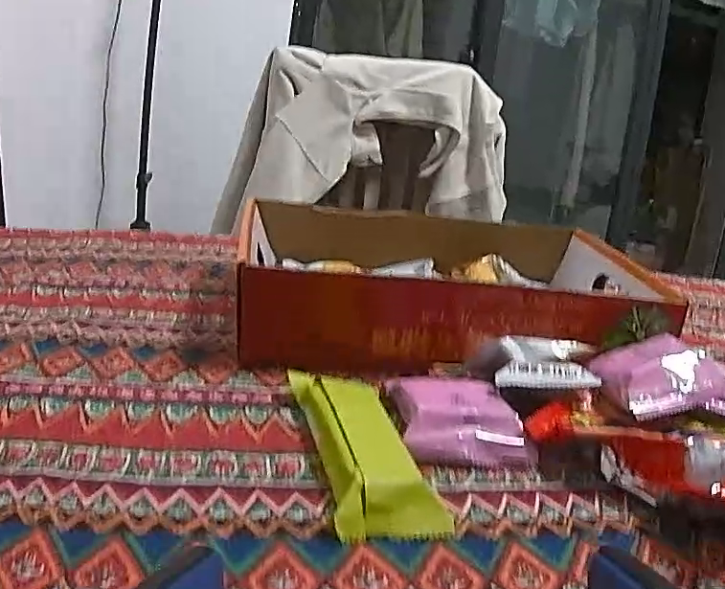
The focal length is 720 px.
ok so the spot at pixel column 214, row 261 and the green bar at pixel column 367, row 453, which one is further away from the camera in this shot That would be the spot at pixel column 214, row 261.
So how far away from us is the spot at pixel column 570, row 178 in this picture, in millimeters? 2506 mm from the camera.
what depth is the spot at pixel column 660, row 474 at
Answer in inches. It's 13.1 in away.
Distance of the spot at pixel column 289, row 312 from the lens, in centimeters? It's roughly 45.1 cm from the lens.
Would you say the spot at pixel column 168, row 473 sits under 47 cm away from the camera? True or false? true
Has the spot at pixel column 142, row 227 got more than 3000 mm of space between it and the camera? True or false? false
